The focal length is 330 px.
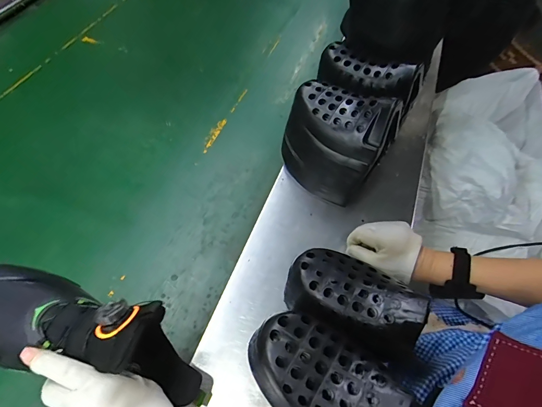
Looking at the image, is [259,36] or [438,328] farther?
[259,36]

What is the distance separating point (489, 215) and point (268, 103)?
1.592ft

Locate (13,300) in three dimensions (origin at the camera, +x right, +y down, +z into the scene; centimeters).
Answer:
(-24.5, 9.2, 31.2)

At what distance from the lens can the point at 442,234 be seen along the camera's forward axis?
658 millimetres

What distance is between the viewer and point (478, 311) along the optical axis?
567 millimetres

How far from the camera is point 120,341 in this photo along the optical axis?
286 mm

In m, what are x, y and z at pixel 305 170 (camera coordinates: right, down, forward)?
(0.056, -0.054, 0.536)

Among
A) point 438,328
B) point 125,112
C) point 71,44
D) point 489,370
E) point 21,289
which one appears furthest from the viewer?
point 71,44

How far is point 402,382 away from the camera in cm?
39.5

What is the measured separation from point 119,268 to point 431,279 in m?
0.453

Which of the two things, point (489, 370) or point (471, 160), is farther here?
point (471, 160)

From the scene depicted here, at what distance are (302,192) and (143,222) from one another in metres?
0.268

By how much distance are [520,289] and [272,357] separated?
0.327m

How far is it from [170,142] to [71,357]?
16.50 inches

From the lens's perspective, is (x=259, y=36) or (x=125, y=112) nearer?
(x=125, y=112)

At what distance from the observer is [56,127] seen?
62.5 cm

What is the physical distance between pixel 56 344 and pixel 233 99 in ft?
1.781

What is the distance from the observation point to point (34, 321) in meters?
0.309

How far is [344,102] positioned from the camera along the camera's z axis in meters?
0.463

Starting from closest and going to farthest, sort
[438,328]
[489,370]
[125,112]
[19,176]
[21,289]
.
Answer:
1. [489,370]
2. [21,289]
3. [438,328]
4. [19,176]
5. [125,112]

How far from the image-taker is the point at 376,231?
0.461 meters

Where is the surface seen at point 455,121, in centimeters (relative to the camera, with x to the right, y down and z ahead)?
(37.3, -16.5, 66.2)

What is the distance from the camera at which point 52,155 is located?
1.935 ft
